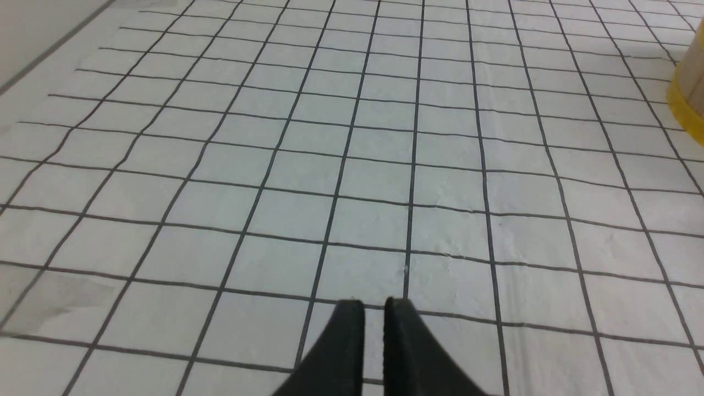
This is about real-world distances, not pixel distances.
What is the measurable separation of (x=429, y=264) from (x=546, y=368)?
7.8cm

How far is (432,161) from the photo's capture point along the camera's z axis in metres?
0.346

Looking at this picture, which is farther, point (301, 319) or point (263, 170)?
point (263, 170)

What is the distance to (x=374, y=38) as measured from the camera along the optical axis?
481 mm

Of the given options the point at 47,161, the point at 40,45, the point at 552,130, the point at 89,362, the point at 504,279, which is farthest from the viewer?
the point at 40,45

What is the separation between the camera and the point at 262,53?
44.8cm

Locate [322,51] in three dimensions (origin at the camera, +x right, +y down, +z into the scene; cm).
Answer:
(-3.0, -14.0, 45.6)

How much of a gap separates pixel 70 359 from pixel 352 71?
1.001 feet

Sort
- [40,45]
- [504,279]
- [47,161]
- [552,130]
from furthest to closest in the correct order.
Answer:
1. [40,45]
2. [552,130]
3. [47,161]
4. [504,279]

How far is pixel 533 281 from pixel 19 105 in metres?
0.378

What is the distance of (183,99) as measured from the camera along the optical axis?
387 millimetres

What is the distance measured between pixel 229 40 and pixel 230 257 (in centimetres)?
26.5

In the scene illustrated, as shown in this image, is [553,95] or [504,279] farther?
[553,95]

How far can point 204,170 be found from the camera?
326 millimetres

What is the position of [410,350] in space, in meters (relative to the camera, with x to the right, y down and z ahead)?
(0.010, 0.026, 0.089)

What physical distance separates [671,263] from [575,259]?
5.6cm

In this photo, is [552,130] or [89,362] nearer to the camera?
[89,362]

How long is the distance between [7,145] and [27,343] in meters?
0.169

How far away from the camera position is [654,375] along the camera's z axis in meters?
0.235

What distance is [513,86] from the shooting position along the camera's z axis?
428 mm

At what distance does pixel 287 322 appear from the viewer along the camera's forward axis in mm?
246

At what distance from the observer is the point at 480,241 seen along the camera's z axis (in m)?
0.293

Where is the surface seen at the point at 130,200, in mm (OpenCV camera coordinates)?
(-136, -2, 302)
